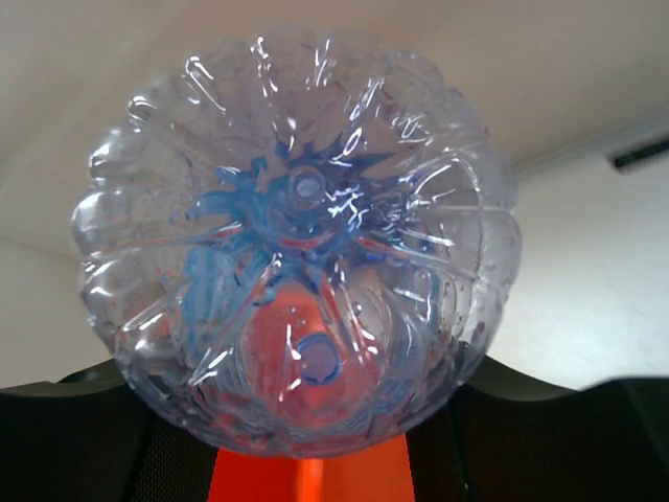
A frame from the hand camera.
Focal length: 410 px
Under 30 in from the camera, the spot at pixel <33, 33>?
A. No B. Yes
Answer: B.
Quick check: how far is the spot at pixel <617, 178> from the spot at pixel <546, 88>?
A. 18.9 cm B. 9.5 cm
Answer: A.
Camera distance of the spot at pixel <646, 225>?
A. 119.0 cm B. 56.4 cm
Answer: B.
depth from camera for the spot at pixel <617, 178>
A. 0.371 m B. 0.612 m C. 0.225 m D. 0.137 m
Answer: B.
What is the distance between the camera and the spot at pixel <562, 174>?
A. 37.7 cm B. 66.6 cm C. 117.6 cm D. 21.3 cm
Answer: B.
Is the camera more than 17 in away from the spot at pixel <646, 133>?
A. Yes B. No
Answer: A.
